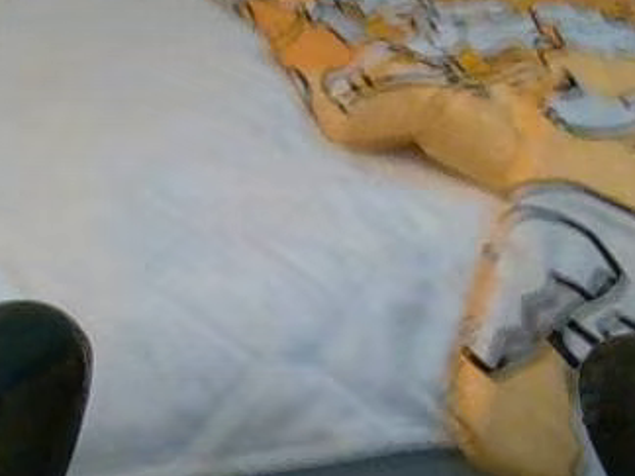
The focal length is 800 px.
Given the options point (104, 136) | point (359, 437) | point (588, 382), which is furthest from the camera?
point (104, 136)

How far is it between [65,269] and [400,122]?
0.28 meters

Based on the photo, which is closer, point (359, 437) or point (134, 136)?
point (359, 437)

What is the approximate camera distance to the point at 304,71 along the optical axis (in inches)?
32.04

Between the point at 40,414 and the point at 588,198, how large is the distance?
1.657ft

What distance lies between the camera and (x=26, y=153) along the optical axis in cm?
64.8

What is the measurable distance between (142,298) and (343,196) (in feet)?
0.58

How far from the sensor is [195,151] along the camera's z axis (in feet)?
2.13

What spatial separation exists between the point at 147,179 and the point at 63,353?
1.720ft

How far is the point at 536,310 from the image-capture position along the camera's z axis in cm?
48.7

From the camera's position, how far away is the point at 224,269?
49.4cm

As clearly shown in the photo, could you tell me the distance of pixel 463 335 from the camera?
48.0cm

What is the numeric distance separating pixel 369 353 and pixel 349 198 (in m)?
0.14

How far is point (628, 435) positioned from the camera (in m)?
0.09

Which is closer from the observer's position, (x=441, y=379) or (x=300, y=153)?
(x=441, y=379)

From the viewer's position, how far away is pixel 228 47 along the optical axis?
3.039 ft

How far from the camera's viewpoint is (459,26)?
972 millimetres

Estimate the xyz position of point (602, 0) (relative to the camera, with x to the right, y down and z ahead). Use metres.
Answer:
(0.397, -0.330, 1.150)

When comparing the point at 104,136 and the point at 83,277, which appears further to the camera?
the point at 104,136

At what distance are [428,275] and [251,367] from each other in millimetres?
132

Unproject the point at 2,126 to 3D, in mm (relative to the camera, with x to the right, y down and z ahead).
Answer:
(-281, -100, 703)

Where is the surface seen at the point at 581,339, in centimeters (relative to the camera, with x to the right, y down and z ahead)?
(16.0, 6.2, 48.8)

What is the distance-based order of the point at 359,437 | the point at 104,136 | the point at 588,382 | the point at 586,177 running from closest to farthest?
the point at 588,382, the point at 359,437, the point at 586,177, the point at 104,136
